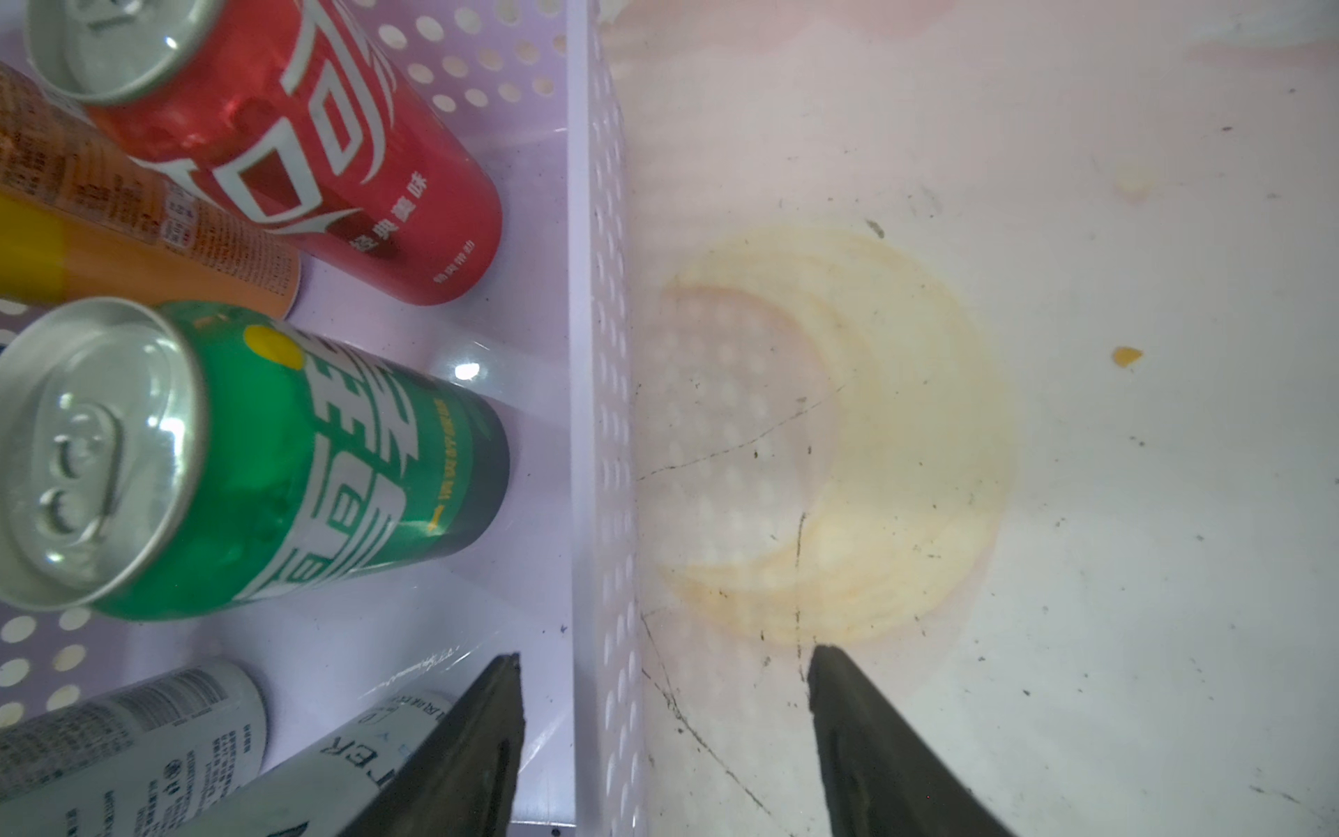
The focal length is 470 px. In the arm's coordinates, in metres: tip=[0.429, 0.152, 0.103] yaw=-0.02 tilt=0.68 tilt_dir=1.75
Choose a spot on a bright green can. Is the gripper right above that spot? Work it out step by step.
Bright green can: at (230, 460)
Spot straight below the gripper: (700, 600)
Offset right in the image ≈ -0.085 m
Offset up in the image ≈ 0.039 m
Image right, in the arm's axes = (cos(yaw), sin(yaw)) = (cos(-0.02), sin(-0.02)) = (1.000, -0.020)
Image up, in the arm's axes = (-sin(yaw), cos(yaw)) = (0.020, 1.000)
Move = offset right * image right + offset up * image up = -0.085 * (1.000, -0.020) + 0.039 * (0.020, 1.000) = (-0.084, 0.041) m
New position = tip + move = (0.429, 0.152) + (-0.084, 0.041) = (0.345, 0.193) m
Length of the move = sqrt((-0.084)^2 + 0.041^2) = 0.093 m
Lined up (within 0.02 m)? 0.093 >= 0.02, so no
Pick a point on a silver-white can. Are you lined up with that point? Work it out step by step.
Silver-white can: at (123, 762)
Spot straight below the gripper: (700, 600)
Offset right in the image ≈ -0.187 m
Offset up in the image ≈ -0.048 m
Image right, in the arm's axes = (cos(yaw), sin(yaw)) = (cos(-0.02), sin(-0.02)) = (1.000, -0.020)
Image up, in the arm's axes = (-sin(yaw), cos(yaw)) = (0.020, 1.000)
Move = offset right * image right + offset up * image up = -0.187 * (1.000, -0.020) + (-0.048) * (0.020, 1.000) = (-0.188, -0.044) m
New position = tip + move = (0.429, 0.152) + (-0.188, -0.044) = (0.241, 0.108) m
Length of the move = sqrt((-0.188)^2 + (-0.044)^2) = 0.193 m
Lined up (within 0.02 m)? 0.193 >= 0.02, so no
